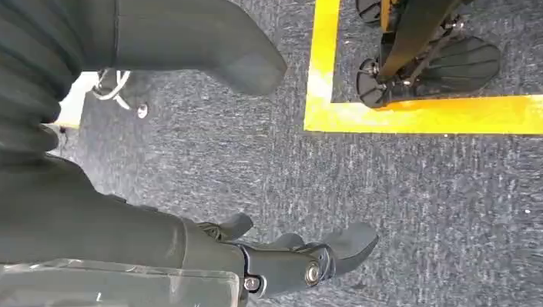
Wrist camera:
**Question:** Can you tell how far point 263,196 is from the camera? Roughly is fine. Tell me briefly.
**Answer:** It's 80 centimetres away.

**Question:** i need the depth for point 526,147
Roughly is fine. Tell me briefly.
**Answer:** 50 centimetres.

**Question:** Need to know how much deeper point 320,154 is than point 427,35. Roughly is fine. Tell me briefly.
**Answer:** Point 320,154 is 35 centimetres farther back.

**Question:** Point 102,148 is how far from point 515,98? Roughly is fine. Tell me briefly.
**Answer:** About 129 centimetres apart.

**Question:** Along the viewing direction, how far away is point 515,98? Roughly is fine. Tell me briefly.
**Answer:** Somewhere near 51 centimetres.

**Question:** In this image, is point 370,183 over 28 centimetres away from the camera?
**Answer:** yes

